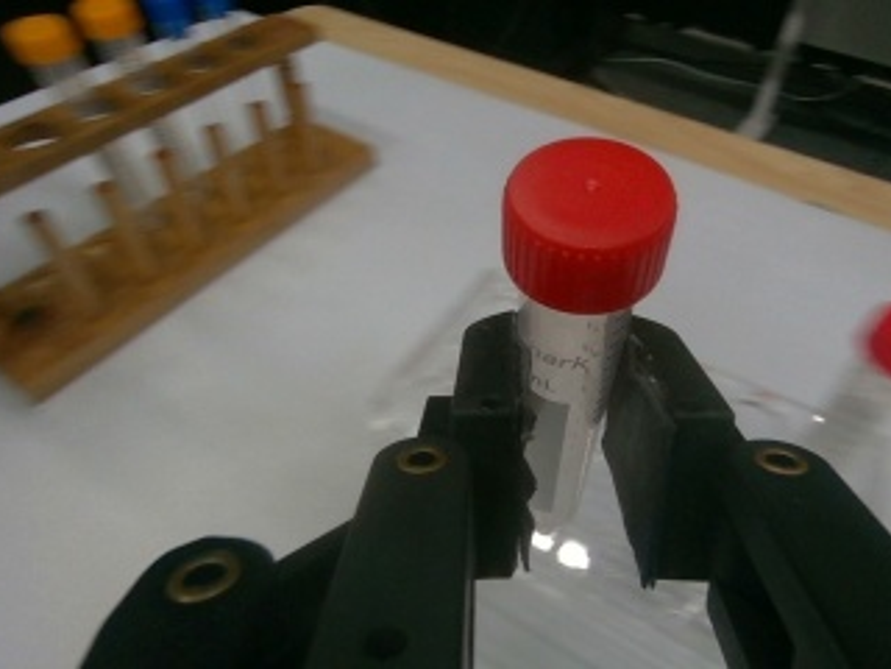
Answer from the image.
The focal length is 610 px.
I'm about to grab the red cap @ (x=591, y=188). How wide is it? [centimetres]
1.6 centimeters
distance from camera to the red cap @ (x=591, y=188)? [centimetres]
5.8 centimeters
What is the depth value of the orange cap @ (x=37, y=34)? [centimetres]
24.9 centimeters
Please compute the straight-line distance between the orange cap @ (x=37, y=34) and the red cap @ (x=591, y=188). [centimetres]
29.9 centimeters
